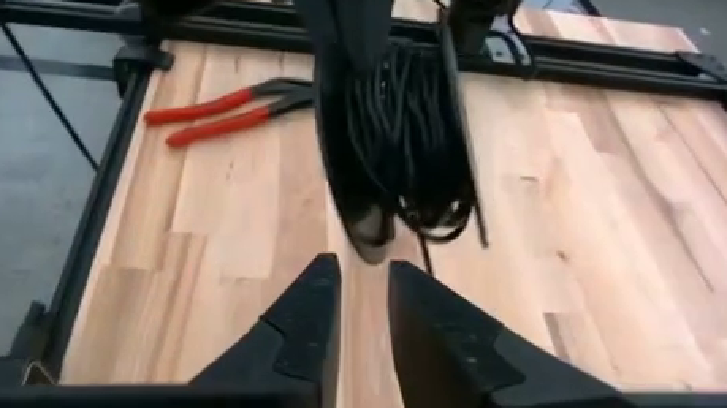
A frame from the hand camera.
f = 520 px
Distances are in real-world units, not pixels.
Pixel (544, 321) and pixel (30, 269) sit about 115 centimetres from each other.
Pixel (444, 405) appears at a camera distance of 7 centimetres.
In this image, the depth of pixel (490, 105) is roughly 61 centimetres.
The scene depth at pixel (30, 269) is 112 centimetres.
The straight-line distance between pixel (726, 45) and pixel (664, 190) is 259 centimetres.
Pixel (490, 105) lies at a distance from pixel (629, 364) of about 31 centimetres.
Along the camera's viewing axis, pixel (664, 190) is 57 centimetres out.
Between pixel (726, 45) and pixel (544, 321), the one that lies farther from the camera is pixel (726, 45).
